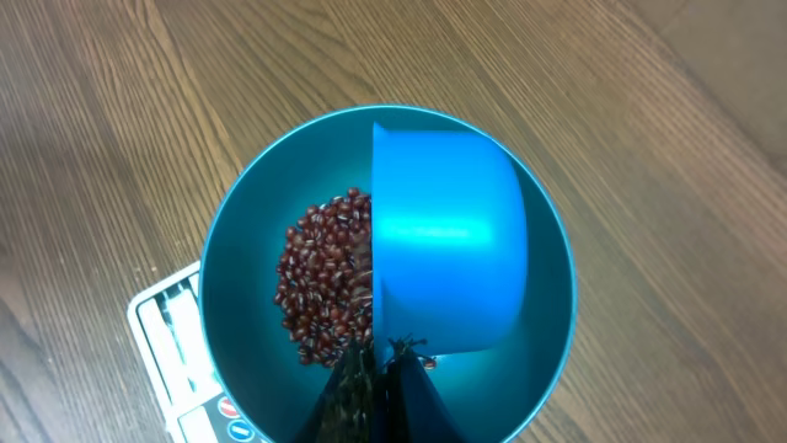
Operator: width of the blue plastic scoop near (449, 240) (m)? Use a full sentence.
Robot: Edge to edge, the blue plastic scoop near (449, 240) spans 0.046 meters.
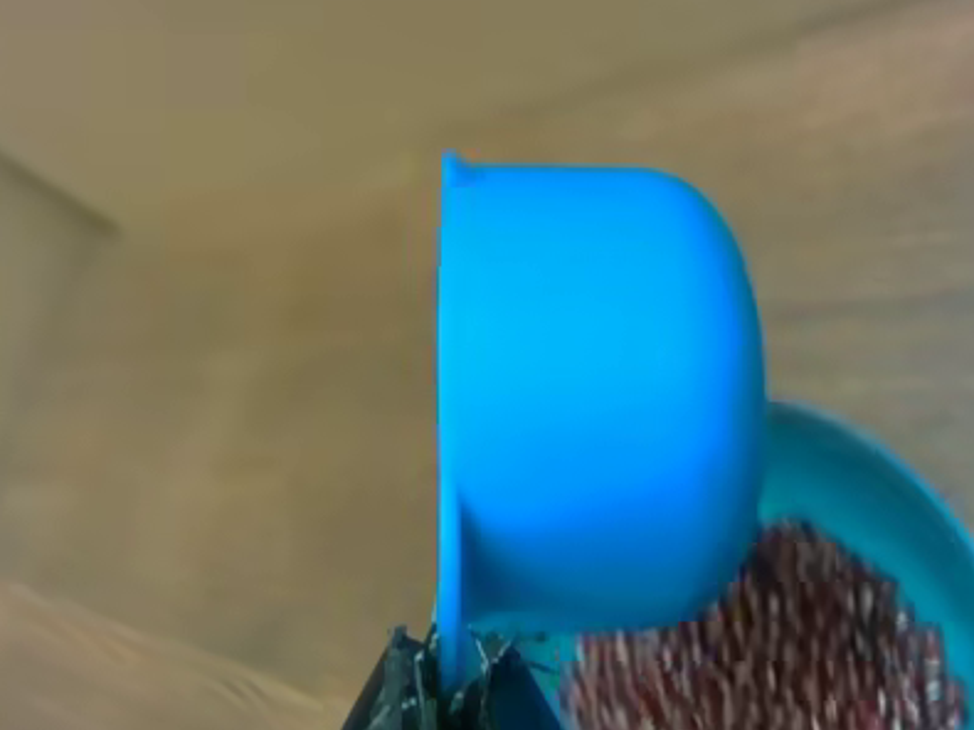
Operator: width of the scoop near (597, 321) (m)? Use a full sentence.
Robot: Edge to edge, the scoop near (597, 321) spans 0.045 meters.
